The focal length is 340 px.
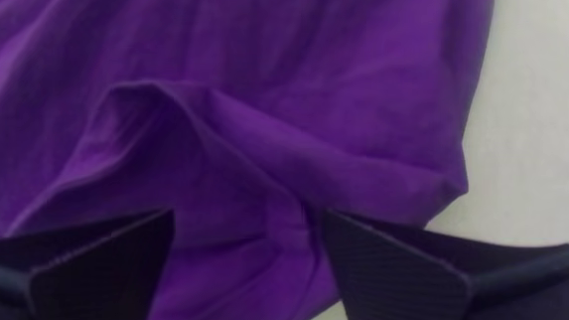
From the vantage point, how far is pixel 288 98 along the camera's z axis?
0.427 feet

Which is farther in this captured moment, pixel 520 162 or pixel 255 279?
pixel 520 162

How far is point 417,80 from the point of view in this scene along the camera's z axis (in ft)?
0.412

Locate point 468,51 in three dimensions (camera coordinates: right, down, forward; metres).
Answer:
(0.088, -0.049, 0.140)

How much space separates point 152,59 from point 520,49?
19.3 cm

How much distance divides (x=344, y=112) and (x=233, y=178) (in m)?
0.046

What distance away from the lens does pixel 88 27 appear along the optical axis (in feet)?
0.366

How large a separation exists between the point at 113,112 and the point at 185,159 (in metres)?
0.031

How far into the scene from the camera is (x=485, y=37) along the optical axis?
0.145 m

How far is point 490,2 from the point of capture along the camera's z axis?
143mm

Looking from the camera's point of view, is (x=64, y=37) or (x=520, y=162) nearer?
(x=64, y=37)

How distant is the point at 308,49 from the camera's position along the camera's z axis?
0.129 meters

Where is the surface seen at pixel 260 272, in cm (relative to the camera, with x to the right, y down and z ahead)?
(-0.8, 4.2, 12.3)

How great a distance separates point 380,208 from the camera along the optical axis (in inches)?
4.71

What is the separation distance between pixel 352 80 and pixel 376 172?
3.6 centimetres

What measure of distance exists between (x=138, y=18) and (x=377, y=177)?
108mm

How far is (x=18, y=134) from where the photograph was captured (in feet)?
0.361

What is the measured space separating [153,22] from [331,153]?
8.3 centimetres

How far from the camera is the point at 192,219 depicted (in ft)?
0.385

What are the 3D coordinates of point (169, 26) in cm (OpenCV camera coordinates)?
(-4.4, -5.1, 11.9)

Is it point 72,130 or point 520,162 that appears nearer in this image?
point 72,130
